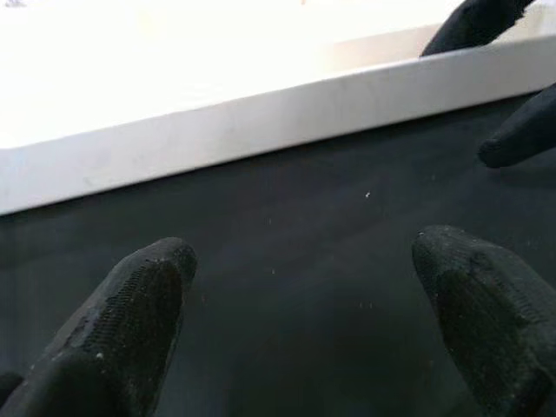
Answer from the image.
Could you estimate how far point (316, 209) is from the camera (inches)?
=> 6.8 in
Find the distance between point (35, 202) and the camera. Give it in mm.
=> 164 mm
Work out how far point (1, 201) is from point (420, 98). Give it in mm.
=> 211 mm
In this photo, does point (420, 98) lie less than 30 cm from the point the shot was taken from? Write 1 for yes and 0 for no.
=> 1
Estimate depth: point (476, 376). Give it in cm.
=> 7.1 cm
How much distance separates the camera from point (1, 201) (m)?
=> 0.159 m
